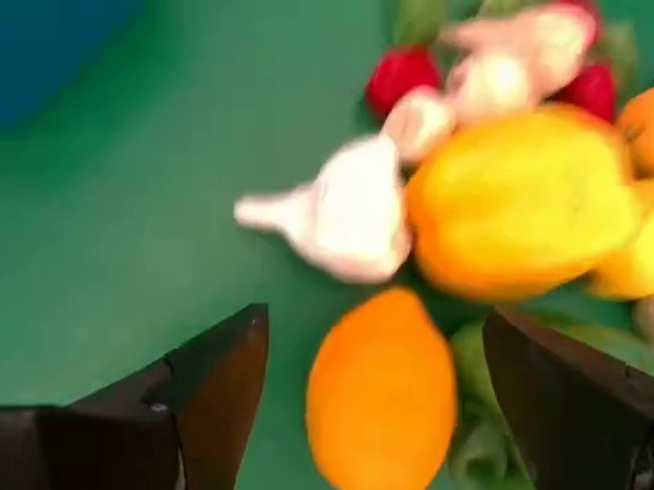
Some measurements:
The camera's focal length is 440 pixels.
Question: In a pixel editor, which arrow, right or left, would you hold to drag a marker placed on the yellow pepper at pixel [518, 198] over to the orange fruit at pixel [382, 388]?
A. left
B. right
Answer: A. left

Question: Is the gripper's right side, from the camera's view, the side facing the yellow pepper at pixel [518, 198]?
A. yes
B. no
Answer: A. yes

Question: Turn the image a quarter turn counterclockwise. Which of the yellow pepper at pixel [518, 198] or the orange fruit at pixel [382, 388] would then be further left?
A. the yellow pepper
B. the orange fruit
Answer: A. the yellow pepper

